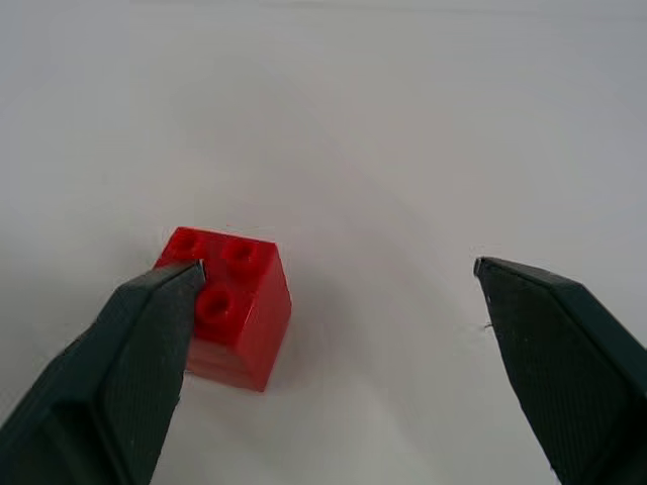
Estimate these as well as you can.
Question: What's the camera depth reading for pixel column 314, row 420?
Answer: 12.2 centimeters

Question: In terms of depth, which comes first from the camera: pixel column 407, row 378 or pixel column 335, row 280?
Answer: pixel column 407, row 378

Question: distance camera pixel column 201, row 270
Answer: 10.0 centimeters

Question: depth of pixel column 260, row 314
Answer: 11.4 centimeters

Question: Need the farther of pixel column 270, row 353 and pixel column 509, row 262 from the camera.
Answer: pixel column 270, row 353

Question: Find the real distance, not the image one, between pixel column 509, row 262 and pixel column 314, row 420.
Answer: 7.4 centimeters

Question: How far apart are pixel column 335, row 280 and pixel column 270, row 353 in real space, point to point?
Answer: 3.9 centimeters

